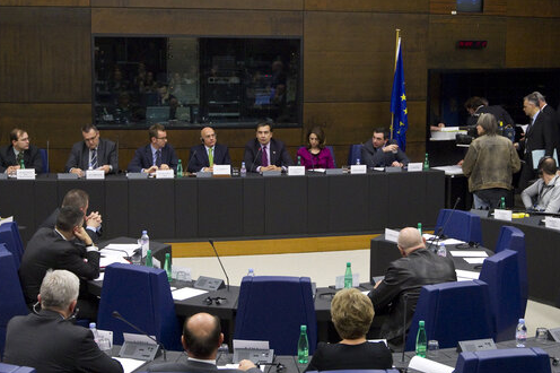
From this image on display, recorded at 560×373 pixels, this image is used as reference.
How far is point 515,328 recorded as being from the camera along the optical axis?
22.3 ft

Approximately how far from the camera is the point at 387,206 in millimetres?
10572

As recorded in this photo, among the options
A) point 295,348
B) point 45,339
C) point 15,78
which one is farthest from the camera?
point 15,78

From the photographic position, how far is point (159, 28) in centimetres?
1174

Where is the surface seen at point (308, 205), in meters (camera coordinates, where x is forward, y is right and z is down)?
(10.32, 0.31, 0.20)

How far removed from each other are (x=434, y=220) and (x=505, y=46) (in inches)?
149

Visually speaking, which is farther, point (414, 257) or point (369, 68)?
point (369, 68)

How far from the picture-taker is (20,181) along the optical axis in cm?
968

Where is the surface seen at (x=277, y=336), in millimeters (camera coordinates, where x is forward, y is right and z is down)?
(5767, -16, 891)

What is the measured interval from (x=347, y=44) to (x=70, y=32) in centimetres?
343

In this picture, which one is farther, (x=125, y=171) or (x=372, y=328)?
(x=125, y=171)

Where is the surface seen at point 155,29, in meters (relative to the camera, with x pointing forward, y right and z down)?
(11.73, -1.50, -1.89)

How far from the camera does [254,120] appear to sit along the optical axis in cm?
1222

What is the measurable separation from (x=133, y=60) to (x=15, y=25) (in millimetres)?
1418

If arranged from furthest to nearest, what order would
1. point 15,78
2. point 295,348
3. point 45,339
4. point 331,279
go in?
point 15,78 > point 331,279 > point 295,348 > point 45,339

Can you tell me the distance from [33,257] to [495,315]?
10.3ft

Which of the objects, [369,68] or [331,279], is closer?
[331,279]

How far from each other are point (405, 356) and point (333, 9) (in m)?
7.81

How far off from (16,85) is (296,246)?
157 inches

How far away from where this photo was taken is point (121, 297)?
6.01 metres

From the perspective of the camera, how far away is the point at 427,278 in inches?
231

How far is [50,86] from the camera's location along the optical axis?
38.2 feet

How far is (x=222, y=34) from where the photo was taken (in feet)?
39.1
